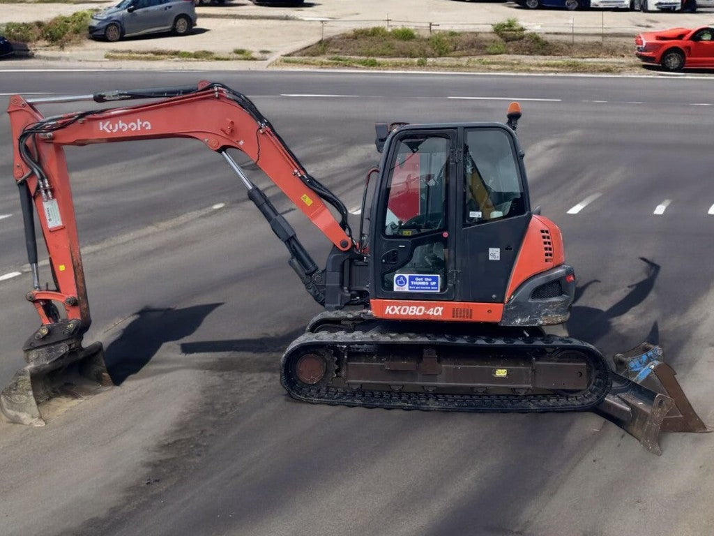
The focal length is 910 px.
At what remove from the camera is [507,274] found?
9.80 meters

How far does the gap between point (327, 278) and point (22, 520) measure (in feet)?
13.7

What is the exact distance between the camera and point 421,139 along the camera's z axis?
9.62 meters

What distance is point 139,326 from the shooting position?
41.4 ft

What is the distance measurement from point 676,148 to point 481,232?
13478 millimetres

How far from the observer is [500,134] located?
31.5ft

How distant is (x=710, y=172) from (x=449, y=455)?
13088mm

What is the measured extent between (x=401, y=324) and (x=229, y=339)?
9.34 ft

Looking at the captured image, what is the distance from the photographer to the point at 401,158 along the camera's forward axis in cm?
970

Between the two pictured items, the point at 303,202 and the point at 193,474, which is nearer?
the point at 193,474

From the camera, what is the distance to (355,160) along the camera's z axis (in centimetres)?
2084

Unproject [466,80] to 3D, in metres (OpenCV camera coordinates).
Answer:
(3.57, -6.08, 29.70)

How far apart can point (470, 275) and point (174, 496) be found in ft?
12.4

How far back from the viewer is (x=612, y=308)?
42.6ft

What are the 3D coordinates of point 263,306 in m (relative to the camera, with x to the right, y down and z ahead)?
(-1.35, 0.55, 13.27)

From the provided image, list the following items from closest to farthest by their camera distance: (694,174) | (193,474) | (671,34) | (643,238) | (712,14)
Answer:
(193,474) → (643,238) → (694,174) → (671,34) → (712,14)

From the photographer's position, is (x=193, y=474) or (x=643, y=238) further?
(x=643, y=238)

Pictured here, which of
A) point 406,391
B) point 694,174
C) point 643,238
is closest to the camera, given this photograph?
point 406,391

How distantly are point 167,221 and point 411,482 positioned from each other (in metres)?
10.1

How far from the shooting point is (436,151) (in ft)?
31.6

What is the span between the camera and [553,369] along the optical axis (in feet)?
33.0

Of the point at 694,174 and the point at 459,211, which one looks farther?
the point at 694,174

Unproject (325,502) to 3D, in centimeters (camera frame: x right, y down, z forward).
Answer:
(-29, 211, 823)
